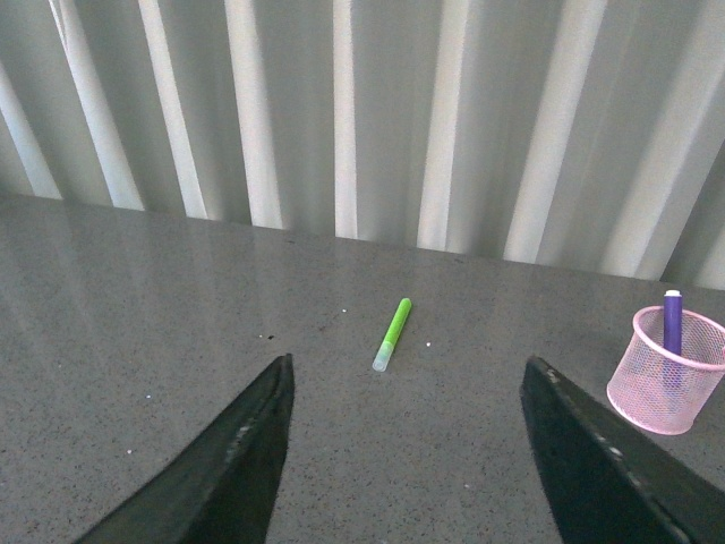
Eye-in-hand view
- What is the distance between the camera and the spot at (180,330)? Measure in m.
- 0.551 m
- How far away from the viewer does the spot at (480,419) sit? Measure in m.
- 0.448 m
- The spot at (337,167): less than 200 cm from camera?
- yes
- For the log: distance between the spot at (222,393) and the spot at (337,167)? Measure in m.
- 0.395 m
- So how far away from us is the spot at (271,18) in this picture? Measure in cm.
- 61.9 cm
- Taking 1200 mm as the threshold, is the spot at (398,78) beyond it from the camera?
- no
